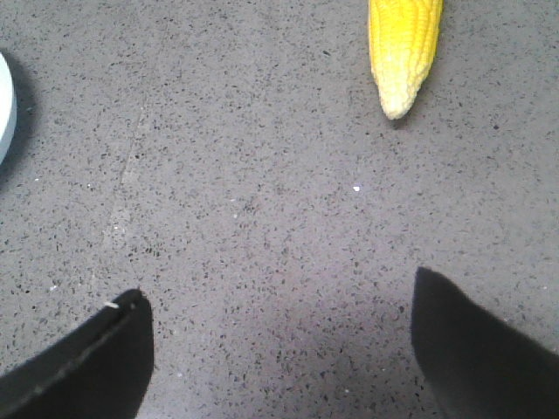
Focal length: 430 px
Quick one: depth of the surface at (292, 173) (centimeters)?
Around 27.5 centimeters
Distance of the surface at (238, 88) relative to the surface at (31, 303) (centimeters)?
Around 18.7 centimeters
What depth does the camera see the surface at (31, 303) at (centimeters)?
Around 24.3 centimeters
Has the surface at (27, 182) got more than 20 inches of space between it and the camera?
Nope
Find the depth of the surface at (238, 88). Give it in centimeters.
Around 30.6 centimeters
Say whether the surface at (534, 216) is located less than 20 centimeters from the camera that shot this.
Nope
